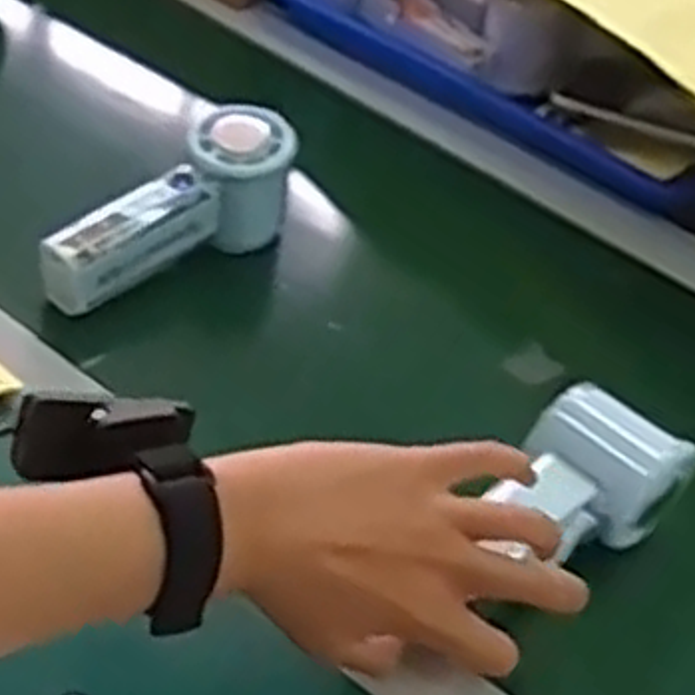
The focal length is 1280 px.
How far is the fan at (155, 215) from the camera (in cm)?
68.2
